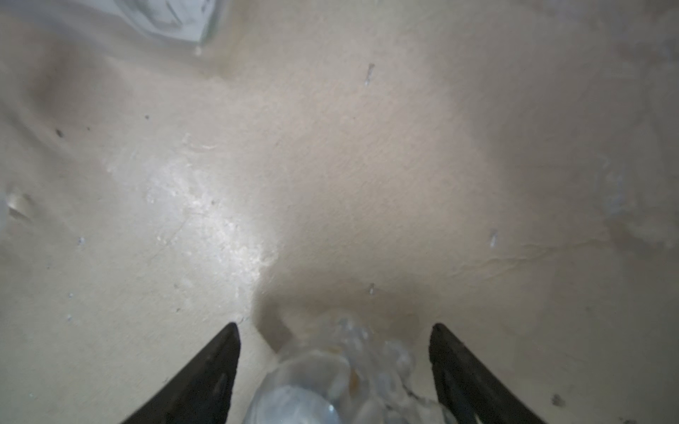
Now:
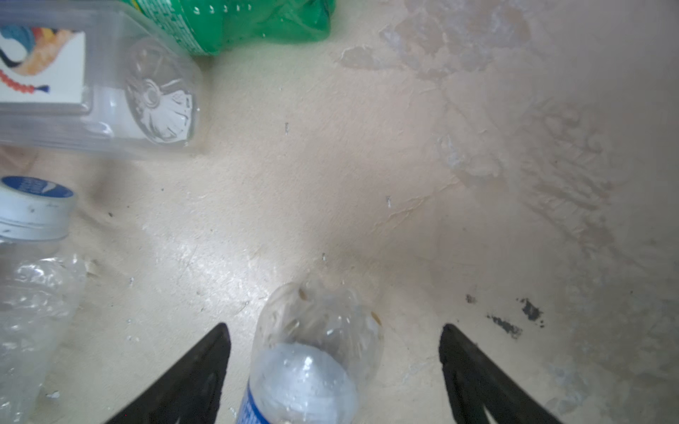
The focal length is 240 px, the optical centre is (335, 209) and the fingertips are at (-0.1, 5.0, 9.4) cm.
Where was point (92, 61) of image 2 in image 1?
out of view
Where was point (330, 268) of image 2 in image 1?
[377, 308]
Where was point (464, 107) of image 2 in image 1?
[668, 126]
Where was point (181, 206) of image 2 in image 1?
[173, 152]
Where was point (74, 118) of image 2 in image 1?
out of view
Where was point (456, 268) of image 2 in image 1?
[555, 357]
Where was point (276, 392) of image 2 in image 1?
out of view
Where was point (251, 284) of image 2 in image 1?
[255, 296]
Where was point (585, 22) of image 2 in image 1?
out of view
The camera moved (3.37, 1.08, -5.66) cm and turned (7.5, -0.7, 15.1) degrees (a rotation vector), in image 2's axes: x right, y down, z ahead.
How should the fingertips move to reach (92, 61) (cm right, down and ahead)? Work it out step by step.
Same point in image 1: out of view, so can't triangulate
Depth ≈ 9.3 cm
Right of the camera ≈ -9.4 cm
Down from the camera ≈ -5.4 cm
From the fingertips = (right, down, depth) - fingertips = (-9.4, -5.4, 9.3) - (-0.1, 5.0, 9.4) = (-9.3, -10.4, -0.1) cm
Is that point where the fingertips would close? no
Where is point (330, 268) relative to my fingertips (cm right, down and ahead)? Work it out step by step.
Same point in image 1: (377, 308)
Lens distortion: small
With the camera's turn undone = (377, 308) rotated by (-7.5, 0.7, -15.1) degrees = (413, 331)
Parallax in x = 413 - 330 = 83 px
Pixels from centre = 413 - 335 = 78 px
Depth = (focal length · move right - pixels from centre · move ahead) / parallax = (240 · 3.37 - 78 · (-5.66)) / 83 = (808.8 - (-441.48)) / 83 = 1250.28 / 83 = 15.1 cm
Right of the camera ≈ -0.3 cm
Down from the camera ≈ 3.5 cm
From the fingertips = (right, down, depth) - fingertips = (-0.3, 3.5, 15.1) - (-0.1, 5.0, 9.4) = (-0.2, -1.5, 5.7) cm
Is that point where the fingertips would close? no
